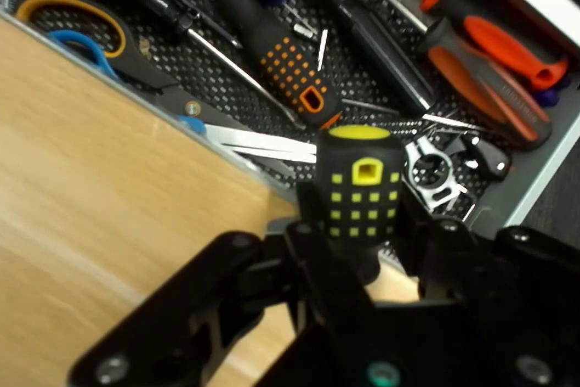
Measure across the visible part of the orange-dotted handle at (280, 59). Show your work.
Physical size ≈ 3.5 cm
Edges: (264, 72), (297, 46)
Size in pixels = √((297 - 264)² + (72 - 46)²) = 42 px
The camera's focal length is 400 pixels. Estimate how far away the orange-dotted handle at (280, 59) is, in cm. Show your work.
Distance = focal length × physical size / size in pixels = 400 × 3.5 / 42 = 33.3 cm
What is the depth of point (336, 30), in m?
0.343
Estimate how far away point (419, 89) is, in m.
0.335
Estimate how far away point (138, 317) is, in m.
0.089
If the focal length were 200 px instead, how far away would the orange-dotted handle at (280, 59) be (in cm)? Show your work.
Distance = focal length × physical size / size in pixels = 200 × 3.5 / 42 = 16.7 cm
